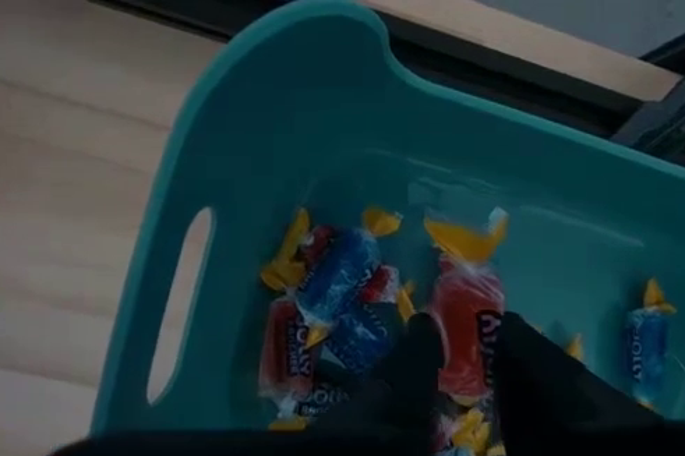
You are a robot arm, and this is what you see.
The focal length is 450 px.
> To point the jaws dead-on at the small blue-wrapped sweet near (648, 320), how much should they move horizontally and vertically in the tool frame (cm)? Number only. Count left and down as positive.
[-7.9, 2.8]
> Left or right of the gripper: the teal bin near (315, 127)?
left
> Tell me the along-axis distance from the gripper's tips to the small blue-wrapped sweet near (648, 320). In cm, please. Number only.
5.6
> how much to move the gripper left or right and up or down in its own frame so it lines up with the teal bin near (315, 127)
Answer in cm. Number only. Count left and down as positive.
[3.8, -4.4]
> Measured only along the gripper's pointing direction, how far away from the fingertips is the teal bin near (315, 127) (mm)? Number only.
40
